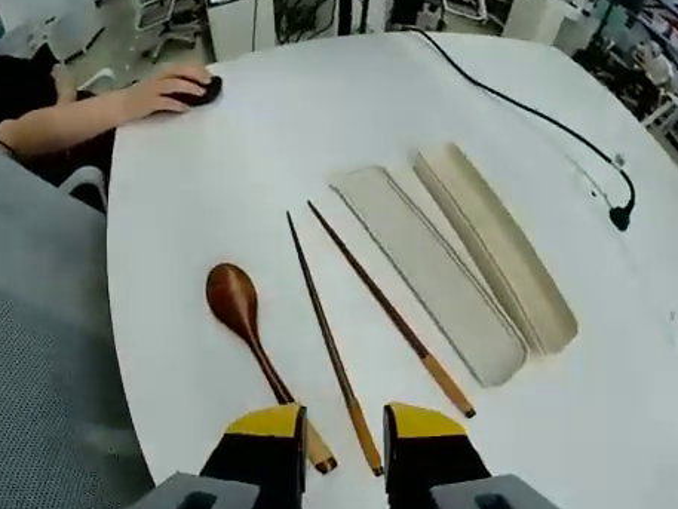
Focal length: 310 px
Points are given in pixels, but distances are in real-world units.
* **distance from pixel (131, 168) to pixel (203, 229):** 16.2 cm.
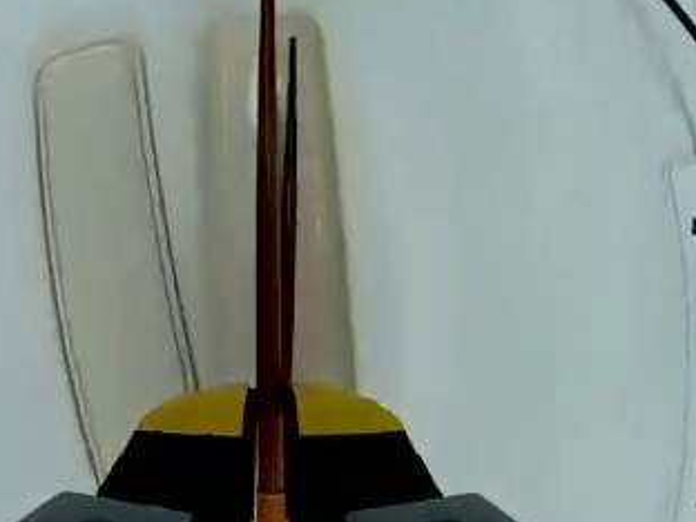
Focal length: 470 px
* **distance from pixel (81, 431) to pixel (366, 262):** 14.2 cm.
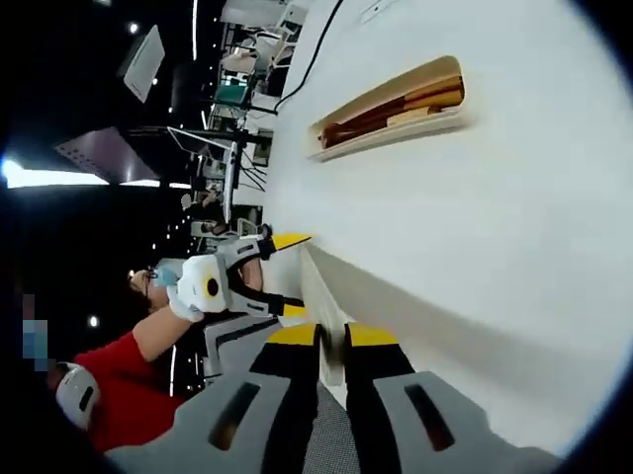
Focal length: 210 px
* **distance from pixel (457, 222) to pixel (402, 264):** 5.9 cm.
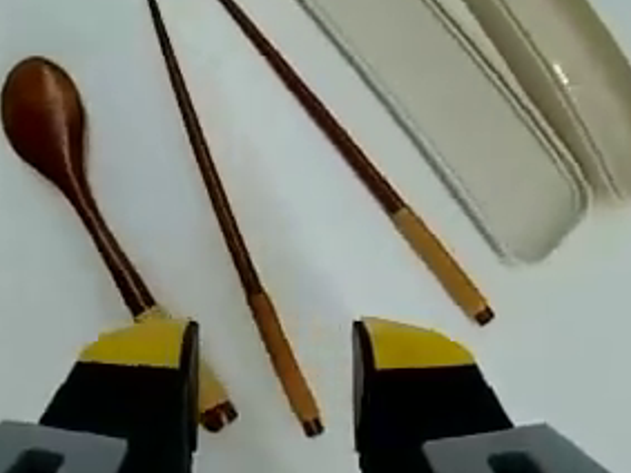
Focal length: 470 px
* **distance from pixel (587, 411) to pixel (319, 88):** 20.1 cm.
